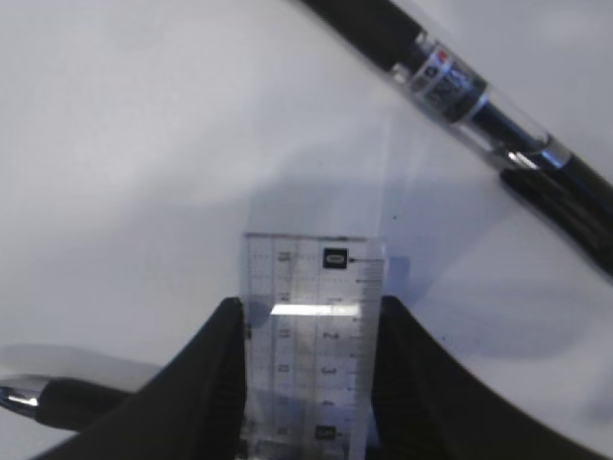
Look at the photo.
Out of point (129, 292) and point (579, 49), the one further from the camera is point (129, 292).
The z-distance from the camera to point (246, 350) is 0.110 m.
Point (549, 135) sits 0.107 m from the camera.
The real-world distance between point (579, 49) and point (549, 135) is approximately 0.020 m.
Between point (270, 32) and point (376, 395), the distance is 0.084 m.
